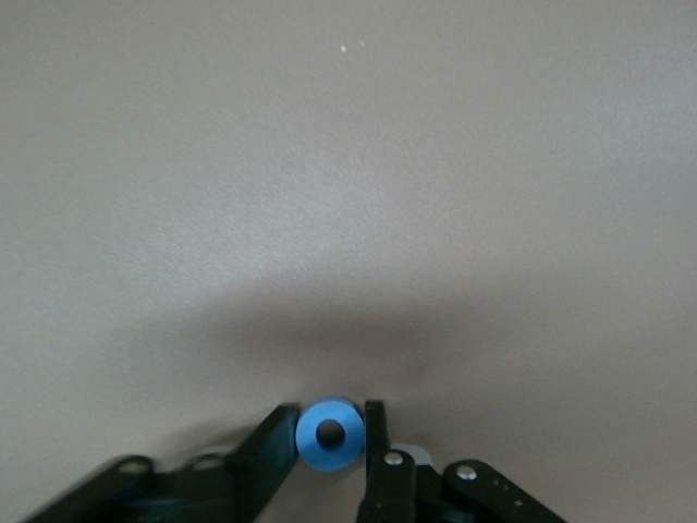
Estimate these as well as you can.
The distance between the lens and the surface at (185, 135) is 15.6 centimeters.
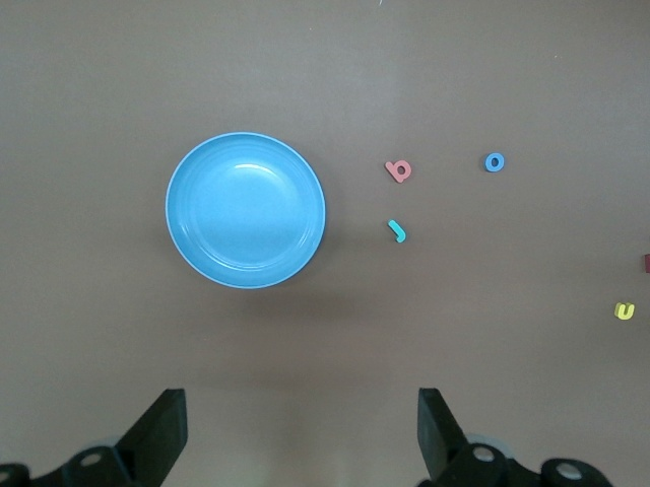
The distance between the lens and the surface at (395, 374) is 58.6 centimeters.
